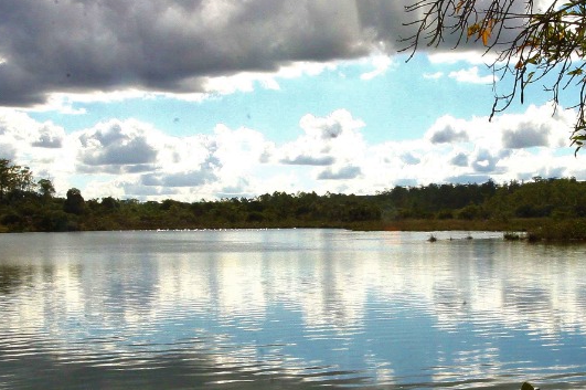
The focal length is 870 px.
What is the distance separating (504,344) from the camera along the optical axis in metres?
15.3

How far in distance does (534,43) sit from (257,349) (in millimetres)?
12022

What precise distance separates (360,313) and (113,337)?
5838mm

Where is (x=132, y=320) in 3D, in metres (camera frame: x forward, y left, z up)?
(19.88, 3.56, -2.85)

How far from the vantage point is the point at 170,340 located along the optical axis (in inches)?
661

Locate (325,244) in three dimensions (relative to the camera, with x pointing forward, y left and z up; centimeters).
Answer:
(6363, -237, -367)

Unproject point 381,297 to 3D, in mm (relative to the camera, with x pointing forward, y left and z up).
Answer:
(23589, -2409, -2809)

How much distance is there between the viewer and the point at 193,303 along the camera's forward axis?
23435 mm

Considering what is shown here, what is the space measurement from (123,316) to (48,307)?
120 inches

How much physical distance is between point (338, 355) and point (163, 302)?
10.1 m

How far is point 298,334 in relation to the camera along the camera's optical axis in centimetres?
1722

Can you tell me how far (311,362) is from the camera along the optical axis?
14.0 metres

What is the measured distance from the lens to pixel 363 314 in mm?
20057

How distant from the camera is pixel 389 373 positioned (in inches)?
509

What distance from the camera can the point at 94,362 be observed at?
1460cm

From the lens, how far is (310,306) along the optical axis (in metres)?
21.9
